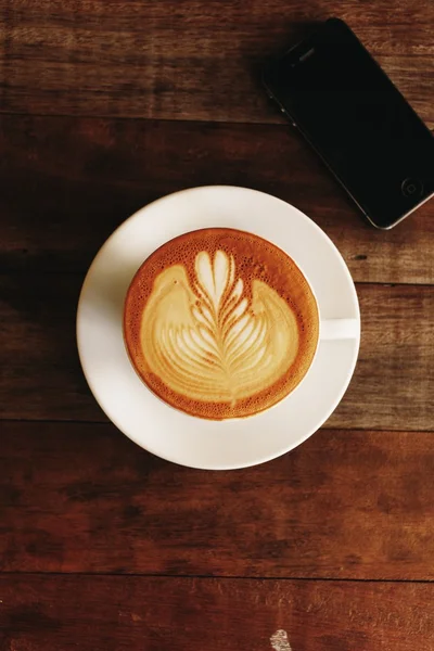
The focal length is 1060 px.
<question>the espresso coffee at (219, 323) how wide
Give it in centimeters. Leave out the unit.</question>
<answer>10.4</answer>
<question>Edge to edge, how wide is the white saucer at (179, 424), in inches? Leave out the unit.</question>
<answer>6.2</answer>
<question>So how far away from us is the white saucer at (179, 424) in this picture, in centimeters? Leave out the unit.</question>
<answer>59.4</answer>
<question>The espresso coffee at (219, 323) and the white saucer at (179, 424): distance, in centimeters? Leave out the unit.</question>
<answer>6.8</answer>
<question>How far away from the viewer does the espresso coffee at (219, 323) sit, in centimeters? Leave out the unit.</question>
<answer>56.3</answer>
